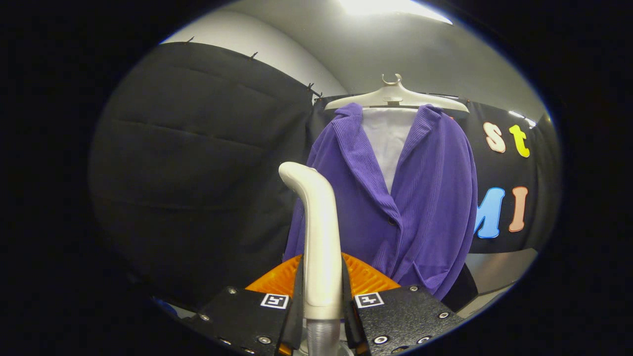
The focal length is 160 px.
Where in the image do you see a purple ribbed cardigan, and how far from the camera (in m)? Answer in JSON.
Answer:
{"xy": [426, 207], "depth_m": 0.210}

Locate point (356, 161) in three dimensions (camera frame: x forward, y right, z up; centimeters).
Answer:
(26.4, 5.8, 4.4)

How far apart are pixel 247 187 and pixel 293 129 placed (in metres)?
0.516

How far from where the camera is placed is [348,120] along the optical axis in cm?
29.3

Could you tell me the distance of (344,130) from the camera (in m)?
0.281

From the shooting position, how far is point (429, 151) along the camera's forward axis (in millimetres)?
228

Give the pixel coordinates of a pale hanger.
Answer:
(395, 97)

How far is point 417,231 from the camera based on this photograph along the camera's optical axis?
20.8 cm

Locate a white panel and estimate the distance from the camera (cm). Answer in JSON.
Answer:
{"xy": [388, 143], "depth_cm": 28.2}

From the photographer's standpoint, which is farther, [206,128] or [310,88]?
[310,88]

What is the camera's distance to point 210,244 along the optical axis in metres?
0.582

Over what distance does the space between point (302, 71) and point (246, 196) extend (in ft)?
7.041

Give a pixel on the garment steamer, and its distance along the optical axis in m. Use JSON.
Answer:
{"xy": [319, 222], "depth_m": 0.132}

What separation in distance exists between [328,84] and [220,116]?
7.933 feet

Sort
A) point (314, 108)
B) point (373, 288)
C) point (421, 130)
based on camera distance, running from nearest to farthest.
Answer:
point (373, 288) → point (421, 130) → point (314, 108)

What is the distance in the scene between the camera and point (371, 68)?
1.982m

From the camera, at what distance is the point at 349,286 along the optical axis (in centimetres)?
8.3

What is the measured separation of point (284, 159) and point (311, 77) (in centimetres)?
195.6

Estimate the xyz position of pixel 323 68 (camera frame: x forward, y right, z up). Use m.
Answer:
(2.138, 0.020, 2.331)

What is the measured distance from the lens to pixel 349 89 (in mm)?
2867

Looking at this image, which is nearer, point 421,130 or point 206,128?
point 421,130
